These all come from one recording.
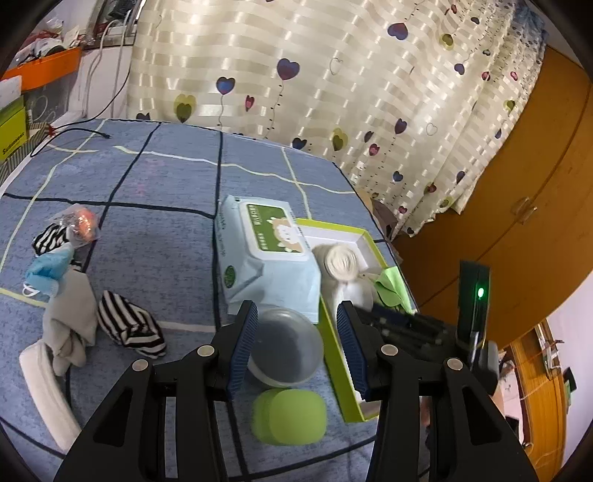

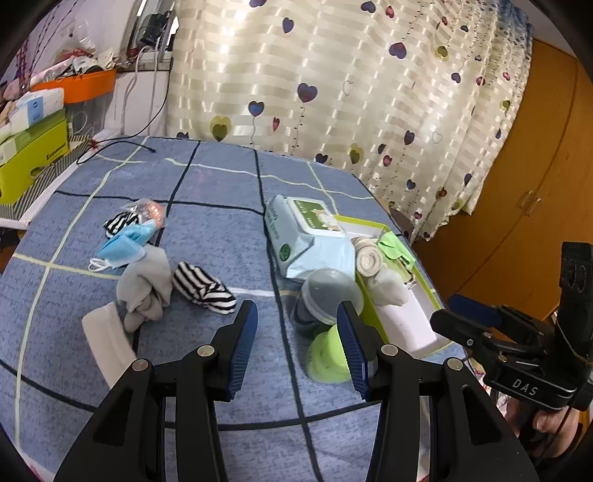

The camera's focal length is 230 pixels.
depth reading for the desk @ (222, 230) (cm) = 33
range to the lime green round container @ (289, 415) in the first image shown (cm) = 13
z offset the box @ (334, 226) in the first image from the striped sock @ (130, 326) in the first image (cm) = 22
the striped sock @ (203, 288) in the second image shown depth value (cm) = 22
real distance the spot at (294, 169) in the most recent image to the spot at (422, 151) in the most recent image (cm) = 62
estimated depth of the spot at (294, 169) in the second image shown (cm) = 59
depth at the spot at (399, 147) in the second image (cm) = 79
